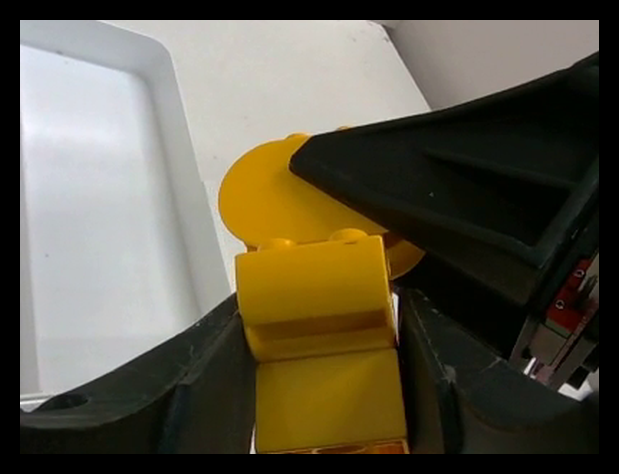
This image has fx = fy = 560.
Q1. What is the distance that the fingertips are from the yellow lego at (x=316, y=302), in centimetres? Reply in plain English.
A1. Straight-line range from the fingertips to the yellow lego at (x=316, y=302): 3.4 cm.

